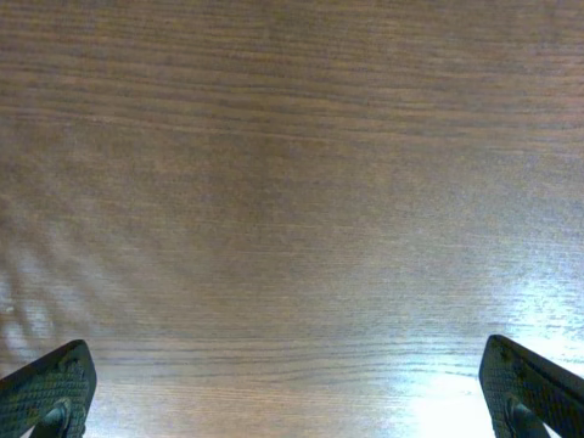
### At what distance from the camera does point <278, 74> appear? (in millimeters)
About 222mm from the camera.

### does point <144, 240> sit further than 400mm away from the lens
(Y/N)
N

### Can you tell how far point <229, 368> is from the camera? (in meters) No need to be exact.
Depth: 0.27m.

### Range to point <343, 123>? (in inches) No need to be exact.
The camera is 9in from point <343, 123>.

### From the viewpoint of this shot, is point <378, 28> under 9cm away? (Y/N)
N

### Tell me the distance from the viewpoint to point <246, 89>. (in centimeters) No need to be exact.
About 22cm.

